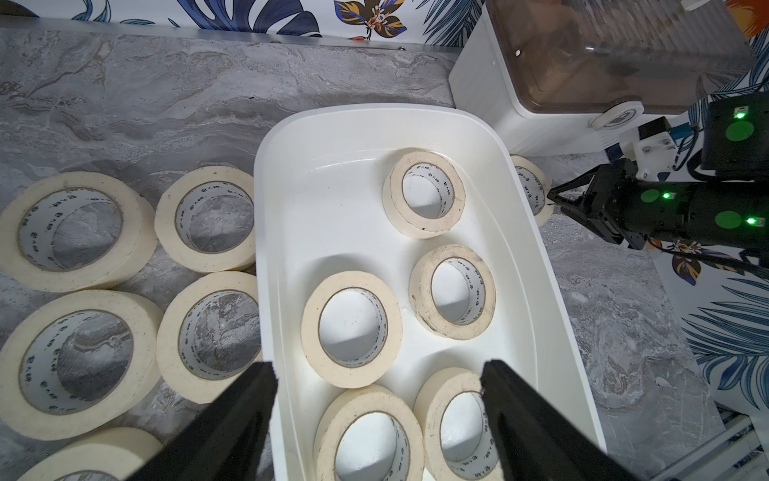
Where do I need to move, side to side and up and down, to be pointing at the roll beneath at pixel (118, 449)? Tell me briefly.
The offset is 23 cm left and 18 cm down.
Is the gripper pointing at the shallow white plastic tub at pixel (327, 156) tightly enough, meaning within 3.8 cm?
nope
If the hand keeps moving straight where it points, how far until the fingertips are level with the shallow white plastic tub at pixel (327, 156)? Tell me briefly.
31 cm in the pointing direction.
The roll beneath at pixel (118, 449): how far in front of the fingers, along the direction the hand points? Tell me briefly.
6 cm along the approach axis.
